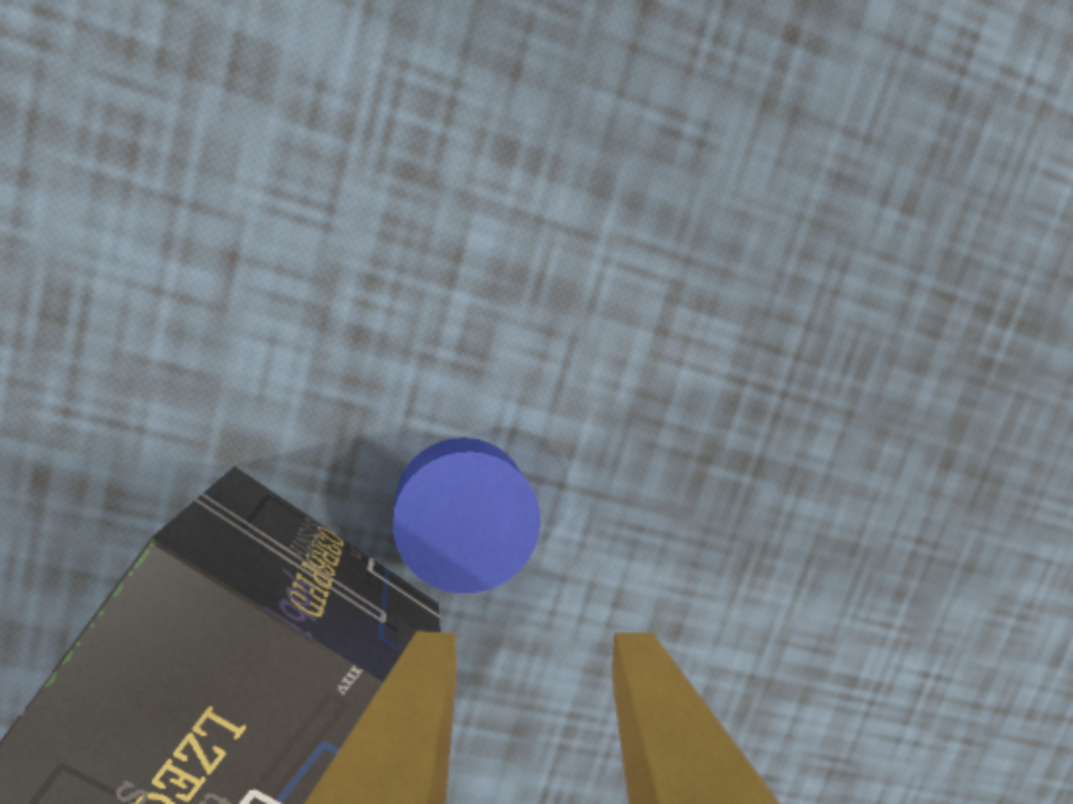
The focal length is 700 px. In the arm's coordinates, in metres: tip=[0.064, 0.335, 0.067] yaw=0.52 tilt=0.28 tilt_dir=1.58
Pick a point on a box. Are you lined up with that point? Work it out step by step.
Box: at (178, 726)
Where the gripper would land: (485, 512)
Error right in the image ≈ -0.079 m
Error up in the image ≈ -0.035 m
Image right, in the arm's axes = (cos(yaw), sin(yaw)) = (cos(0.52), sin(0.52)) = (0.868, 0.497)
Image up, in the arm's axes = (-sin(yaw), cos(yaw)) = (-0.497, 0.868)
Move = error right × image right + error up × image up = -0.079 × (0.868, 0.497) + (-0.035) × (-0.497, 0.868) = (-0.051, -0.070) m
Target = tip + move = (0.064, 0.335) + (-0.051, -0.070) = (0.013, 0.265) m
Distance to move = √((-0.051)² + (-0.070)²) = 0.087 m
Lined up (within 0.02 m)? 0.087 ≥ 0.02, so no
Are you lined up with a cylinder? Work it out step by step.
Cylinder: at (465, 516)
Where the gripper would land: (485, 512)
Error right in the image ≈ -0.006 m
Error up in the image ≈ -0.001 m
Image right, in the arm's axes = (cos(yaw), sin(yaw)) = (cos(0.52), sin(0.52)) = (0.868, 0.497)
Image up, in the arm's axes = (-sin(yaw), cos(yaw)) = (-0.497, 0.868)
Move = error right × image right + error up × image up = -0.006 × (0.868, 0.497) + (-0.001) × (-0.497, 0.868) = (-0.005, -0.004) m
Target = tip + move = (0.064, 0.335) + (-0.005, -0.004) = (0.059, 0.331) m
Distance to move = √((-0.005)² + (-0.004)²) = 0.006 m
Lined up (within 0.02 m)? 0.006 < 0.02, so yes
